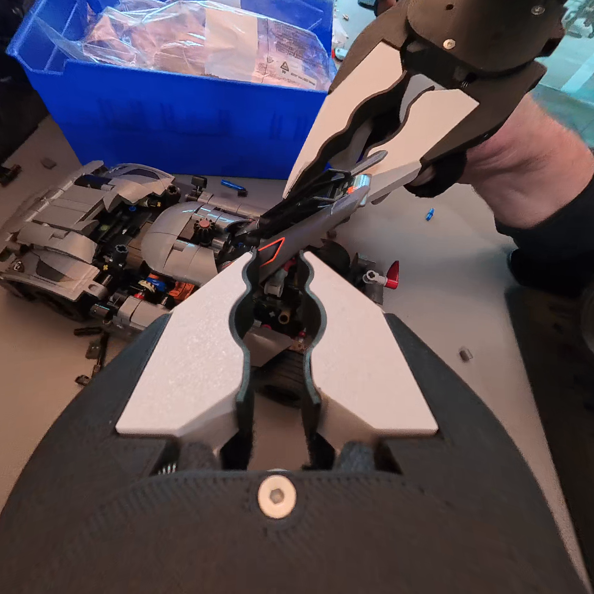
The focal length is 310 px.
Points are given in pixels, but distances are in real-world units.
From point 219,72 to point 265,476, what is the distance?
0.936ft

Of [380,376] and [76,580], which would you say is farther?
[380,376]

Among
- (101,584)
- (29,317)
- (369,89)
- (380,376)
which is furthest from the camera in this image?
(29,317)

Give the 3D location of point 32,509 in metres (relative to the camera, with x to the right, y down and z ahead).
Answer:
(-0.045, 0.035, 0.050)

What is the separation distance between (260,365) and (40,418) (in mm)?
140

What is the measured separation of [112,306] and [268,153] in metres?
0.206

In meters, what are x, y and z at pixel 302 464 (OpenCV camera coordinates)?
(0.003, 0.109, 0.206)

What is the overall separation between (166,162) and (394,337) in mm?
290

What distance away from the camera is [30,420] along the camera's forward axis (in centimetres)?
18.0

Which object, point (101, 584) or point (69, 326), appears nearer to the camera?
point (101, 584)

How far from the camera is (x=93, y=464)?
56 mm

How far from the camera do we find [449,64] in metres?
0.161

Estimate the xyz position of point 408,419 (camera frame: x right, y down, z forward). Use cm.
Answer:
(2.3, 2.6, 6.7)

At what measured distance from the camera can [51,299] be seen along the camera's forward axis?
0.192 meters

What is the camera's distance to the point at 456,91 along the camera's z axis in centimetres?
15.7

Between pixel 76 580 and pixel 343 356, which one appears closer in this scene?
pixel 76 580

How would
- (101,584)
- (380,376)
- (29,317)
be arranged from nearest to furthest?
(101,584), (380,376), (29,317)

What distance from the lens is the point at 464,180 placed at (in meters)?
0.251

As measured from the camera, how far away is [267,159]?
0.995 ft

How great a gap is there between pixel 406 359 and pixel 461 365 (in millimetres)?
224

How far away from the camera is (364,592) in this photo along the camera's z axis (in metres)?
0.042

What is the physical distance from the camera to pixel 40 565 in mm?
42

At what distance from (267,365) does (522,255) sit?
311 mm
